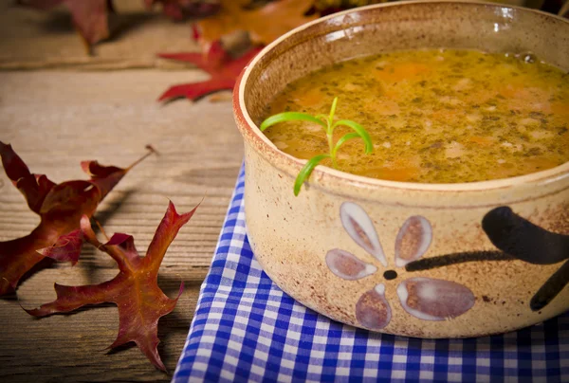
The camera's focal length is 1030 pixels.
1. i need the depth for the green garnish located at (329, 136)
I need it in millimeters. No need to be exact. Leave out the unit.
361
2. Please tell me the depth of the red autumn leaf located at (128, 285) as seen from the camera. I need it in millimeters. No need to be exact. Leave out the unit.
411
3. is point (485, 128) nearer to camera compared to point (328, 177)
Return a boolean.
false
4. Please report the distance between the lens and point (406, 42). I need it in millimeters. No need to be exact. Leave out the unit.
467
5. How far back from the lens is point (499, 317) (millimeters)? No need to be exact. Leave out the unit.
361
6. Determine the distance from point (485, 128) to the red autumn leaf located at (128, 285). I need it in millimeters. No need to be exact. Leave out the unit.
154
